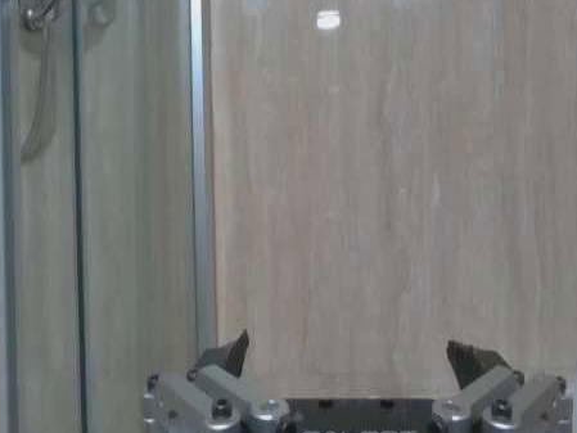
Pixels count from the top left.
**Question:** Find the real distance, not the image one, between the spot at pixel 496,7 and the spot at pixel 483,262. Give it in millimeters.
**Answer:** Going straight from the spot at pixel 496,7 to the spot at pixel 483,262 covers 388 millimeters.

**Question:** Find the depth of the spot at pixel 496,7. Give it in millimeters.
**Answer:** The spot at pixel 496,7 lies at roughly 803 millimeters from the camera.

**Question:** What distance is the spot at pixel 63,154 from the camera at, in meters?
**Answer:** Along the camera's viewing axis, the spot at pixel 63,154 is 0.516 meters out.

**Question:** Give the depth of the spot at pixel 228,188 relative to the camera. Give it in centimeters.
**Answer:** From the viewpoint of this photo, the spot at pixel 228,188 is 89.0 centimeters away.

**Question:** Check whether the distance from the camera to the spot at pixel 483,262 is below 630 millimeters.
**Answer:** no

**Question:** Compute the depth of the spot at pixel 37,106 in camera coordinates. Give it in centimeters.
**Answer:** The distance between the lens and the spot at pixel 37,106 is 47.9 centimeters.

